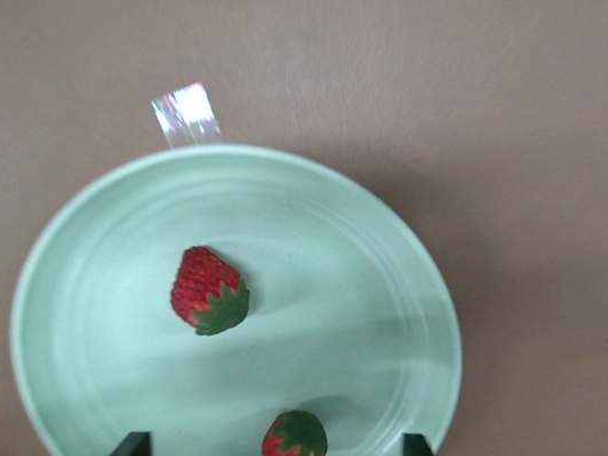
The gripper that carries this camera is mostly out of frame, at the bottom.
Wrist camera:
**Question:** what's the side-to-side gap from the fingers to the plate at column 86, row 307
Tell me briefly.
**Answer:** From here, 0.092 m left.

**Question:** wrist camera: gripper needs up or down to point at the plate? Answer in a sentence.
**Answer:** It's up.

**Question:** Give the along-axis distance from the fingertip plane to the plate. Answer in a sentence.
**Answer:** The plate is 0.044 m ahead.

